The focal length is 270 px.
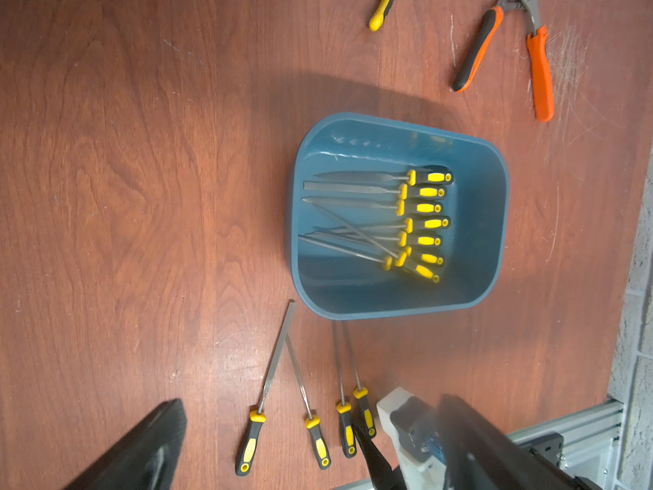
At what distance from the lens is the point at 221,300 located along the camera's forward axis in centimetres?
26.7

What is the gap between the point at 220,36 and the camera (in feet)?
0.807

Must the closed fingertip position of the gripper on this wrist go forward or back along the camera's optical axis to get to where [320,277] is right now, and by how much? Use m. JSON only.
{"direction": "forward", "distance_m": 0.205}

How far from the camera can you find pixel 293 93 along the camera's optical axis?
27.7 centimetres

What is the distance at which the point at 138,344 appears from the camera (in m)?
0.241

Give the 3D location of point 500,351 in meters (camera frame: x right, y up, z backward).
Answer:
(0.269, -0.156, -0.439)

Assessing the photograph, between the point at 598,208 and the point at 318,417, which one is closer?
the point at 318,417

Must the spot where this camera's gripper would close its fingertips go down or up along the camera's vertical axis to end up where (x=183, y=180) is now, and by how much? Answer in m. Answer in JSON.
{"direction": "up", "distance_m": 0.107}

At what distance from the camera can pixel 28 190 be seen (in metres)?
0.203

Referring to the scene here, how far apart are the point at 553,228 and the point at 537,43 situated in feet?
0.821

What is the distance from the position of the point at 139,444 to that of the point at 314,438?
11.71 inches

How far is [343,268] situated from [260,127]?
6.39 inches

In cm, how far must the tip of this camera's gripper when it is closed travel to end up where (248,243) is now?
20.1

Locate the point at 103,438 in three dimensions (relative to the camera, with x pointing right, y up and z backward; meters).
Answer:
(-0.205, -0.166, -0.237)

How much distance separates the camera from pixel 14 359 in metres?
0.207

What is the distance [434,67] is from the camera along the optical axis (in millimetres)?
339

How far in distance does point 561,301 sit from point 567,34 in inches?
15.11

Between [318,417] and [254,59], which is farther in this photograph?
[318,417]

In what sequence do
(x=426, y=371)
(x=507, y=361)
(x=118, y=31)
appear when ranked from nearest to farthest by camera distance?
(x=118, y=31) < (x=426, y=371) < (x=507, y=361)

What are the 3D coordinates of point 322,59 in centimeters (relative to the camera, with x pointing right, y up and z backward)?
(-0.6, 17.6, -28.5)

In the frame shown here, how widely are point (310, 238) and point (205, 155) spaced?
12.5 centimetres

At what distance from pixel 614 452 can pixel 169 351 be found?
0.915 metres

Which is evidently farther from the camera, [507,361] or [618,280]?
[618,280]

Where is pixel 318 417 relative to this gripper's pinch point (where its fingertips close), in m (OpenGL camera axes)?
(-0.005, -0.136, -0.223)

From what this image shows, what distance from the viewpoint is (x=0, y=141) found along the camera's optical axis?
19.4 cm

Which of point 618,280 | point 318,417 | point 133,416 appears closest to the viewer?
point 133,416

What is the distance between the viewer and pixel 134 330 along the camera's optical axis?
0.785ft
